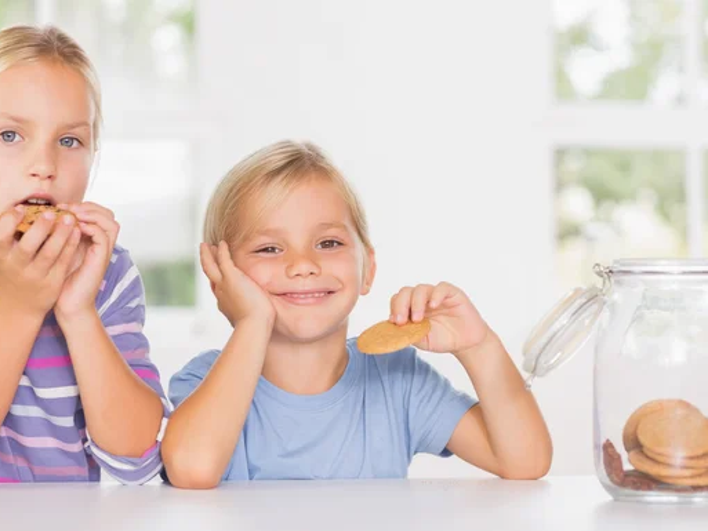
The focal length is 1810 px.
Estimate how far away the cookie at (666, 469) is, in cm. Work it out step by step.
Endpoints: (628, 459), (707, 479)
Actual size ≈ 5.5 cm
Size in the image = sqrt((707 - 628)^2 + (479 - 459)^2) = 81 px
Depth = focal length * actual size / size in the image = 1810 * 5.5 / 81 = 122.9 cm
